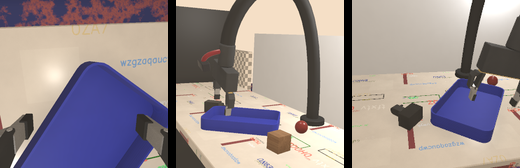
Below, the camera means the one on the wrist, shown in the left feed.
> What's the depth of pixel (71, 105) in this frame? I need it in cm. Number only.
21.6
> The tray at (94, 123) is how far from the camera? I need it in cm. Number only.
23.4
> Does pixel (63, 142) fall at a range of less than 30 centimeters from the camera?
Yes
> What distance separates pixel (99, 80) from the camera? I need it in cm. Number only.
22.1
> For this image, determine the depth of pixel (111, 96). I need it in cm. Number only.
23.2
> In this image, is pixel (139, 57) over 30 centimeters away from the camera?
No
